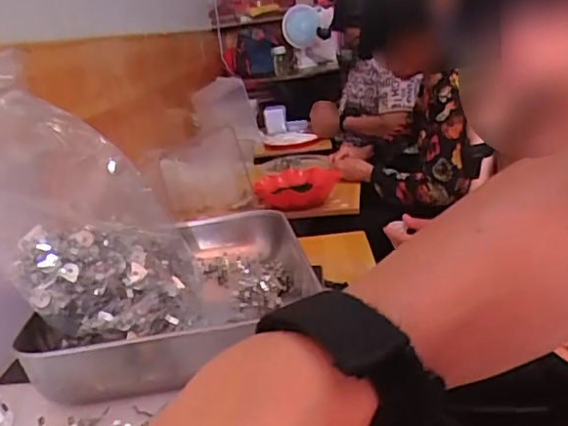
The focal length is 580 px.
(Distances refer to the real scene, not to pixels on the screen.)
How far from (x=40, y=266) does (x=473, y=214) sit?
0.830 feet

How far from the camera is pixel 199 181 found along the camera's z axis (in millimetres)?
1822

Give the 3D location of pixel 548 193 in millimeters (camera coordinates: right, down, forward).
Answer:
(104, -7, 232)

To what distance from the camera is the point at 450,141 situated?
63.61 inches

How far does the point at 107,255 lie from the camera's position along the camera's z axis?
0.375 m

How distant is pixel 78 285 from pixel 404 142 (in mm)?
1761

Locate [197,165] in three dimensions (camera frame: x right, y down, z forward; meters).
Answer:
(-0.258, -0.142, 1.736)

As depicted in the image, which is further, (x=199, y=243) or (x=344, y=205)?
(x=344, y=205)

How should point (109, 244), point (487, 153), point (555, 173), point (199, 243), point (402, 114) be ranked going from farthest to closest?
point (402, 114) → point (487, 153) → point (199, 243) → point (109, 244) → point (555, 173)

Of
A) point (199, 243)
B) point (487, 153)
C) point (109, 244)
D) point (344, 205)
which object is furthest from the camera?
point (344, 205)

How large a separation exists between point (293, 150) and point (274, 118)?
557 millimetres

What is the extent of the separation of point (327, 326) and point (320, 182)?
4.980 ft

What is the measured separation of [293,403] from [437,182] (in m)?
1.497

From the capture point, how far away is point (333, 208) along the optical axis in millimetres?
1546

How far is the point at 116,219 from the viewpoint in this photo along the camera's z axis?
431mm

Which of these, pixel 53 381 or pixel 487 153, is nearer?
pixel 53 381

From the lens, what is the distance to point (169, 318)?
1.246 ft

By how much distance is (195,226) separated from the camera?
57.3cm

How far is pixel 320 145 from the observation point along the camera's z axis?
2384 millimetres

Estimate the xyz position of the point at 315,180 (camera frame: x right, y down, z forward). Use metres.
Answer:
(0.089, -0.094, 1.671)

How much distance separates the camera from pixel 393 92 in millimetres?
2347

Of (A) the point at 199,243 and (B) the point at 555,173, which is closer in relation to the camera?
(B) the point at 555,173

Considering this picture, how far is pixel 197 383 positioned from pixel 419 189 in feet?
4.965
